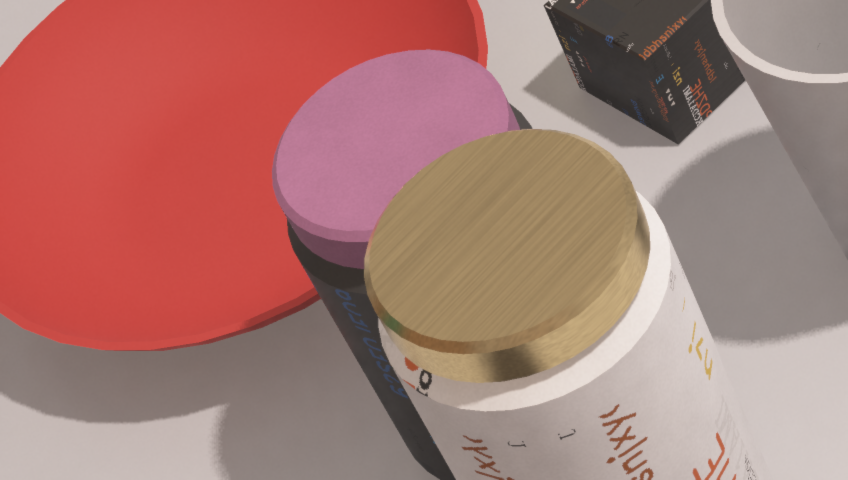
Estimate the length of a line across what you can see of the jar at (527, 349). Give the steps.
Real size ≈ 7.1 cm
Edge pixels: (411, 400), (687, 281)
Size in the image = sqrt((687 - 411)^2 + (400 - 281)^2) = 301 px
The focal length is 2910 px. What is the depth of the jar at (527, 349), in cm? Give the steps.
Distance = focal length * real size / size in the image = 2910 * 7.1 / 301 = 68.6 cm
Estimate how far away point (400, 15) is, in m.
0.923
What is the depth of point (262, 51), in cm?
95.0
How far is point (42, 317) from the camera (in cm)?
87.5
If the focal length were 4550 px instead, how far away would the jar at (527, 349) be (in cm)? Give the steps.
Distance = focal length * real size / size in the image = 4550 * 7.1 / 301 = 107.3 cm
